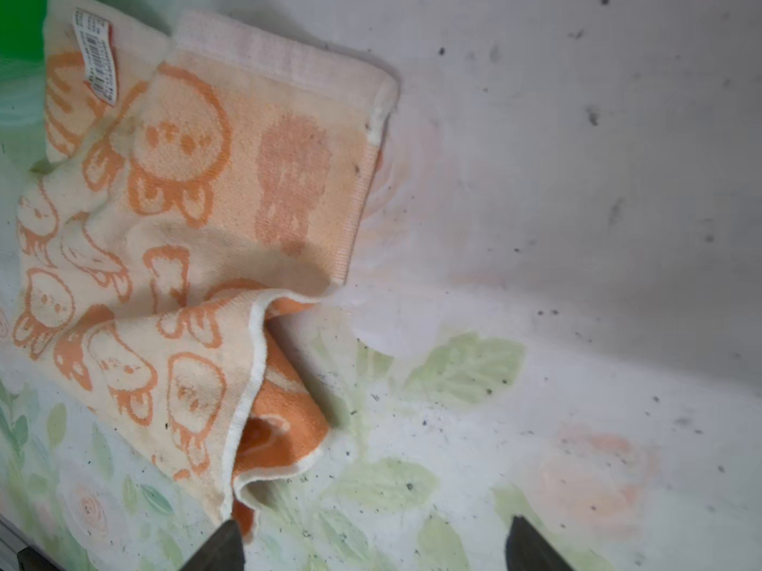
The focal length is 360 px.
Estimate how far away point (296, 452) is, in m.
0.185
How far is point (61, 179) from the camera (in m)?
0.209
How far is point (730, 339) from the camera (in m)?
0.116
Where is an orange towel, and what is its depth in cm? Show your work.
Pixel: (187, 228)
Endpoints: (139, 452), (228, 19)
Size in the image = sqrt((228 - 139)^2 + (452 - 19)^2) = 442 px
Real size: about 23.3 cm
Distance from the camera = focal length * real size / size in the image = 360 * 23.3 / 442 = 19.0 cm
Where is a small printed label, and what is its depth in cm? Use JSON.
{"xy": [89, 25], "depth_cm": 18.0}
